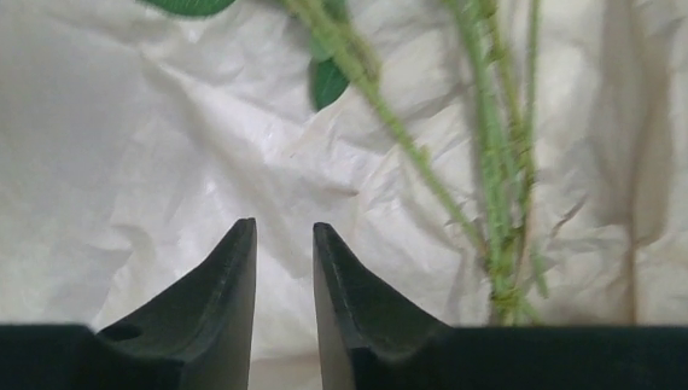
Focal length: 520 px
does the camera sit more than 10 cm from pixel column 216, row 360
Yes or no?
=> No.
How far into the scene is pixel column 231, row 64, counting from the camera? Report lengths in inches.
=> 8.5 in.
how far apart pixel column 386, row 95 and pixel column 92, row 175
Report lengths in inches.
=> 5.5 in.
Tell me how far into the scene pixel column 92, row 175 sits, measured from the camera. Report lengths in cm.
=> 19.9 cm.
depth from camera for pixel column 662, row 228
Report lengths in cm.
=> 32.5 cm.
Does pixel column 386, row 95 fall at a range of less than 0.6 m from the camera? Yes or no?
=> Yes.
